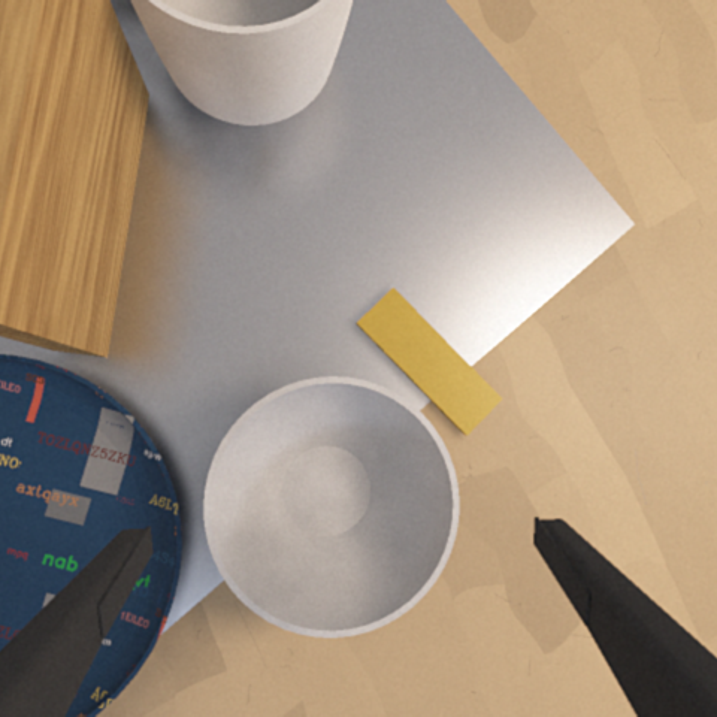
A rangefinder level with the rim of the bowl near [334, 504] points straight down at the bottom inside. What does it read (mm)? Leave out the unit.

35

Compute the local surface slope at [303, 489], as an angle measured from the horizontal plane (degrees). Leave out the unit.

0

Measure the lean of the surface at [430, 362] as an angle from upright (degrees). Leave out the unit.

90

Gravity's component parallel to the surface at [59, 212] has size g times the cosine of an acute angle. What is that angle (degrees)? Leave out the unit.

0

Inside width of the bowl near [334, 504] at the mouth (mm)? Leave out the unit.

79

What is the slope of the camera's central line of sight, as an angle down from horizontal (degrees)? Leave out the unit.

81

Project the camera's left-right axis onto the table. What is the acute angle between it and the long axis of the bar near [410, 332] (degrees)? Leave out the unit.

45

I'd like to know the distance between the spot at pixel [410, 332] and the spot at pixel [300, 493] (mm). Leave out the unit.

75

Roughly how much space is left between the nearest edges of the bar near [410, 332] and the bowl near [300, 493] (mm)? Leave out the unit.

26

